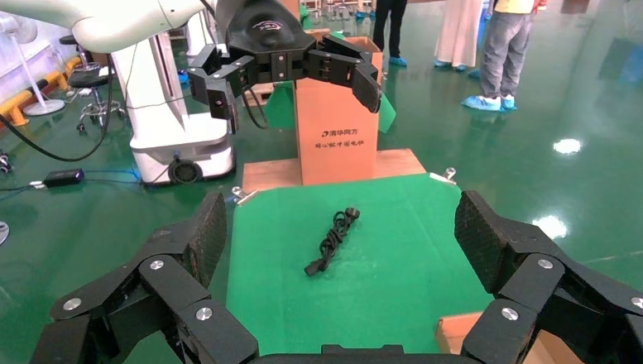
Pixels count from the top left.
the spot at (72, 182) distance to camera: 1.71m
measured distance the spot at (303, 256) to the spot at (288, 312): 0.14m
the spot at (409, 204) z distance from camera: 0.90m
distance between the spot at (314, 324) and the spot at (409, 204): 0.41m
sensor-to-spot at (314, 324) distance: 0.63m
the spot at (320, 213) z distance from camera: 0.89m
